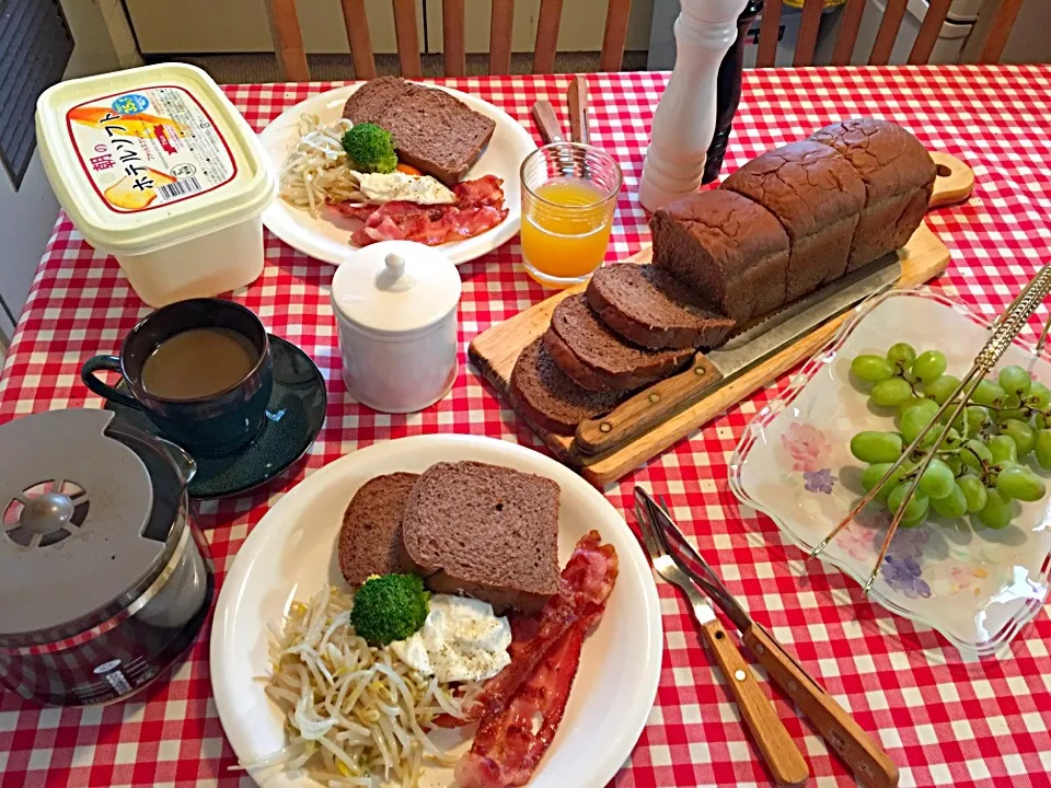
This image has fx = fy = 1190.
3D distance between the coffee cup at 194,373 and the dark blue saucer at 275,432: 7 cm
depth reading for the dark blue saucer: 80 cm
farther from camera (the coffee cup at 194,373 vs the round white plate at 338,228): The round white plate
the white sugar bowl depth value: 77 cm
depth reading for the bread knife at 735,358: 86 cm
